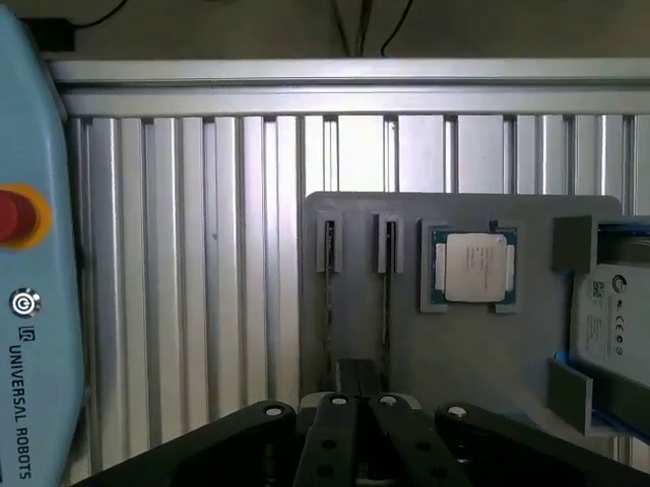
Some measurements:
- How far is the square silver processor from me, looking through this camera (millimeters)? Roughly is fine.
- 244 mm
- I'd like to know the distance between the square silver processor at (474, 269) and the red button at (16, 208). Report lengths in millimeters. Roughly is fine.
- 259 mm
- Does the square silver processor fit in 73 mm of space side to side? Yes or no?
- yes
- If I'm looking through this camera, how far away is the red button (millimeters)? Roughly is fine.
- 208 mm
